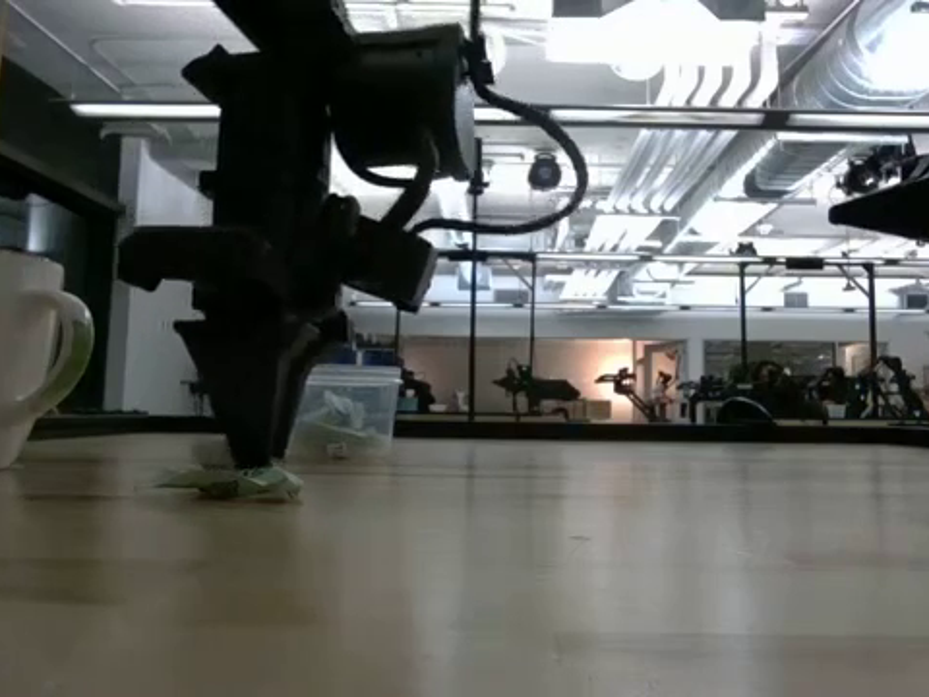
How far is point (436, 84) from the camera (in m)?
0.29
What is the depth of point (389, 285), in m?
0.30
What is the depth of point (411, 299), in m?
0.31
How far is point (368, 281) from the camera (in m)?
0.30
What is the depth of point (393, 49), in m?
0.32
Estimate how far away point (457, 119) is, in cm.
30.8
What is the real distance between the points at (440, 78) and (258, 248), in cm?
12.3
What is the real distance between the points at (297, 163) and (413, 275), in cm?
8.1
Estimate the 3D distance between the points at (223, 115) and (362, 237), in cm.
9.5
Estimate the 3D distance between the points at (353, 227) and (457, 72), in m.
0.10
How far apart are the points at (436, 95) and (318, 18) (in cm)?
6.7
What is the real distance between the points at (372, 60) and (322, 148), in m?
0.05
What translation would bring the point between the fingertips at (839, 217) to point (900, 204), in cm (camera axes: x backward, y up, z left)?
2.2, 0.4, -2.7
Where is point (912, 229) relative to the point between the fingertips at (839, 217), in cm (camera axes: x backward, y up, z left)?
2.2, -1.2, -3.5
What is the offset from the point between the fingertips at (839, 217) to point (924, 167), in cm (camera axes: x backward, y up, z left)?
0.1, 3.3, -5.6
